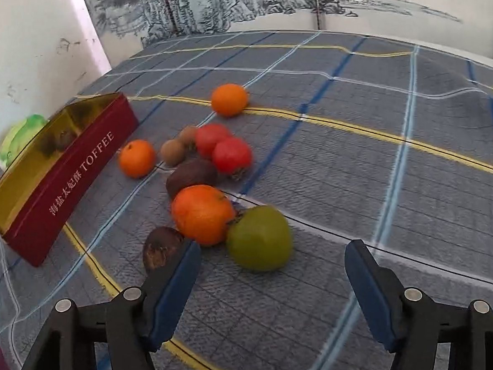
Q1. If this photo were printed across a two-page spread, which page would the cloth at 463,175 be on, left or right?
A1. right

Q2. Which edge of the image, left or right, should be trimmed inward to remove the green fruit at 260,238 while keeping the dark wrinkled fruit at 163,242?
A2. right

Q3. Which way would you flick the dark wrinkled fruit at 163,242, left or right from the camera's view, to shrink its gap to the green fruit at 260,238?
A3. right

